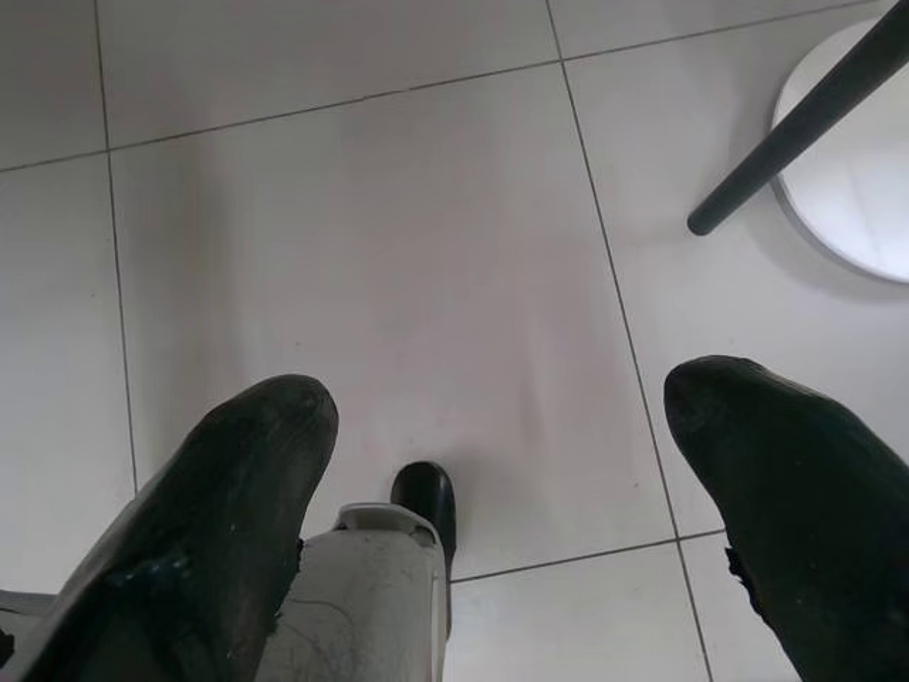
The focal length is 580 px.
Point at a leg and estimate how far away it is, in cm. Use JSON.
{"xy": [882, 53], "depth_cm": 33.8}
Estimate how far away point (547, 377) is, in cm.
62.9
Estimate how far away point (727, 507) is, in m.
0.087
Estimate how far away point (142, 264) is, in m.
0.666
